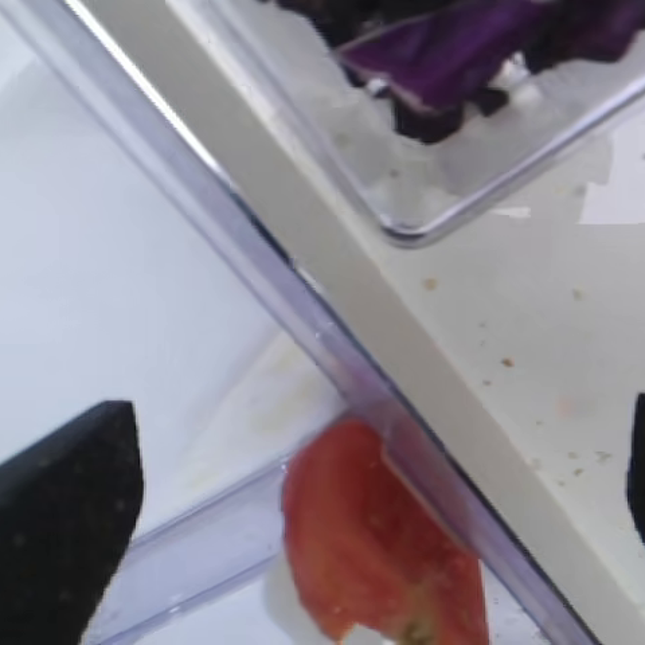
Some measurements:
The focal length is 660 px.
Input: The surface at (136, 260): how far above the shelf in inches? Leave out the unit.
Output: 0.0
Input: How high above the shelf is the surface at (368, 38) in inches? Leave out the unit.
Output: 0.9
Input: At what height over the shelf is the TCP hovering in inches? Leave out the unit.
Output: 2.7
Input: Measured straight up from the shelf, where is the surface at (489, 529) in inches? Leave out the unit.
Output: 0.9
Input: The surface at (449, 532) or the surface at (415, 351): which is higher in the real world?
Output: surface at (449, 532)
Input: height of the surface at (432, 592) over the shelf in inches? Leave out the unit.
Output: 1.6
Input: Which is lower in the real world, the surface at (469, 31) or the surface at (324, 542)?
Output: surface at (469, 31)
